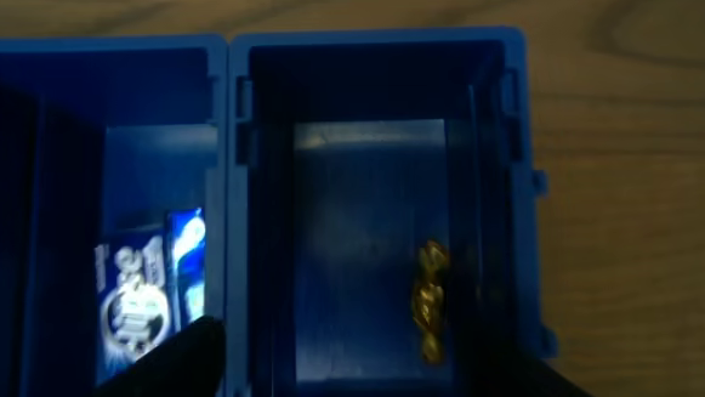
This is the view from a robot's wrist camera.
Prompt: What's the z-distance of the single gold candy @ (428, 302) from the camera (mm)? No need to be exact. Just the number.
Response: 189

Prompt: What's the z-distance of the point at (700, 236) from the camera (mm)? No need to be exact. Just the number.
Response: 217

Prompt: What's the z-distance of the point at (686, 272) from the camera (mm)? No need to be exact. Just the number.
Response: 215

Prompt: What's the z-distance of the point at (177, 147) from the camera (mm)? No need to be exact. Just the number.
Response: 212

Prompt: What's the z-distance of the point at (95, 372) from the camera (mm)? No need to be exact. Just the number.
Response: 191

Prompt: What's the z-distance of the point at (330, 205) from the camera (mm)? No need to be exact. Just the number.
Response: 211

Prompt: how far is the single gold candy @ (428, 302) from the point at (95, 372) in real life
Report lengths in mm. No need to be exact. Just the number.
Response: 166

